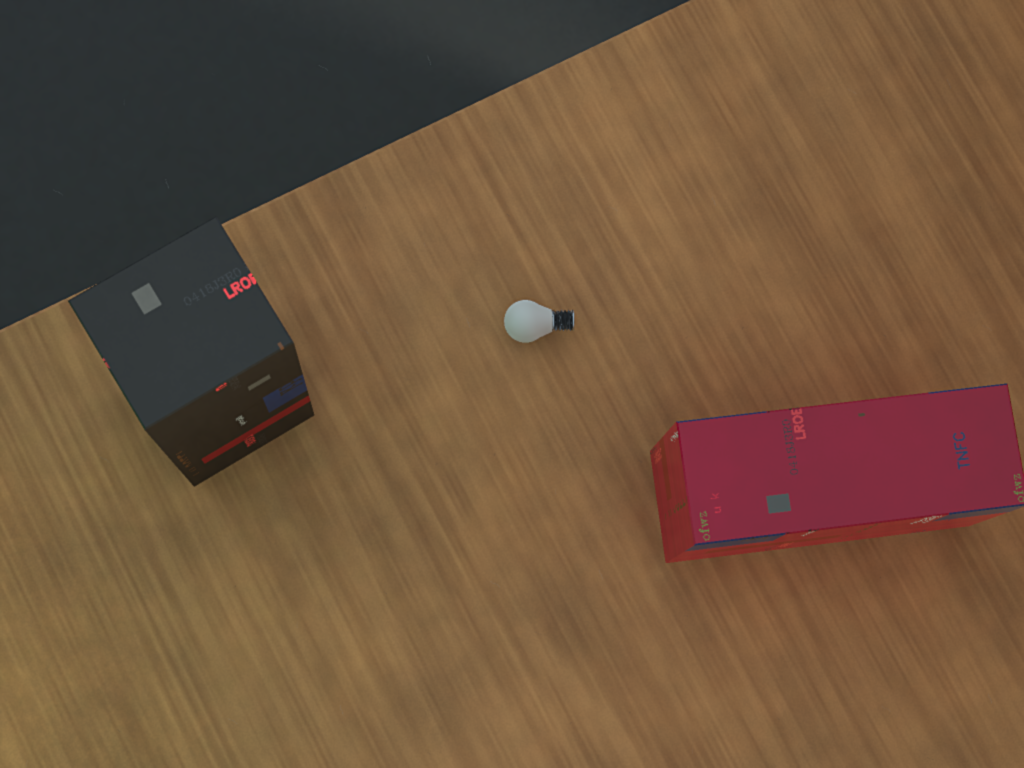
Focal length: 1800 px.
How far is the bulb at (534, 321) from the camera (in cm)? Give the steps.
Physical size: about 3.8 cm
Endpoints: (504, 321), (574, 321)
Size in pixels = 574 - 504 = 70 px
Distance = focal length * physical size / size in pixels = 1800 * 3.8 / 70 = 97.7 cm
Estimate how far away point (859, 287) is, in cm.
98.9
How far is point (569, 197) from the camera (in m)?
0.989
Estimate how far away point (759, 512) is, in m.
0.864
